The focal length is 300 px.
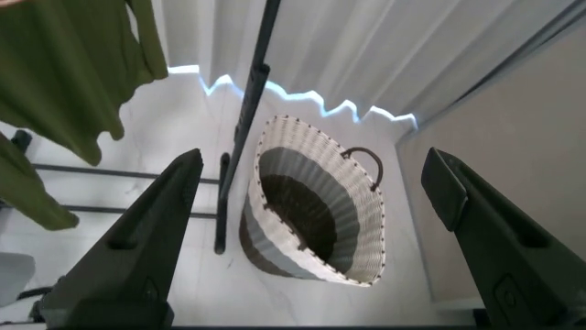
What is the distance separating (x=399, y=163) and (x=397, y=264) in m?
0.529

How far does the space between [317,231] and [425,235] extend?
0.550 m

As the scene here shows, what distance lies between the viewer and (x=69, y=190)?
1017mm

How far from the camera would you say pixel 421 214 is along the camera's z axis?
138.4 cm

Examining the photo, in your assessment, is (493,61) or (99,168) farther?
(493,61)

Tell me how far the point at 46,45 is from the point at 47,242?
2.497 ft

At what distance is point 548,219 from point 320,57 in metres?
1.020

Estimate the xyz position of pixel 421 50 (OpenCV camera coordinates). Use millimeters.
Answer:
(543, -474, 1227)

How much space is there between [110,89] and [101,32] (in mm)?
132

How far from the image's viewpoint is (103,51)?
22.33 inches

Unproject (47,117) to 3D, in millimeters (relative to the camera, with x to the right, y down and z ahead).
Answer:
(-433, -83, 518)

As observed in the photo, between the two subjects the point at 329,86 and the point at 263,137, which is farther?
the point at 329,86

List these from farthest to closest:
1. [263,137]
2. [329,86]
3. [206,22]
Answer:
1. [329,86]
2. [206,22]
3. [263,137]

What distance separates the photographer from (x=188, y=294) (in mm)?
991

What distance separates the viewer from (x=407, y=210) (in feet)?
4.727

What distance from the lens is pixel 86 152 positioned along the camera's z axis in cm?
66.3

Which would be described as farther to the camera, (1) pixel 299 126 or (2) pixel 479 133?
(2) pixel 479 133

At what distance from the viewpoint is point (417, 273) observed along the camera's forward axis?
1297 mm

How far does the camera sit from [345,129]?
60.39 inches

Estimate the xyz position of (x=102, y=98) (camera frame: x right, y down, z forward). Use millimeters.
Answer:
(-388, -135, 601)

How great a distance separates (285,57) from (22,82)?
3.286ft

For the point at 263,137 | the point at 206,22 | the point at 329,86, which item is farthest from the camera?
the point at 329,86

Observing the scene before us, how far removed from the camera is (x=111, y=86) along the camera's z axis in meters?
0.640
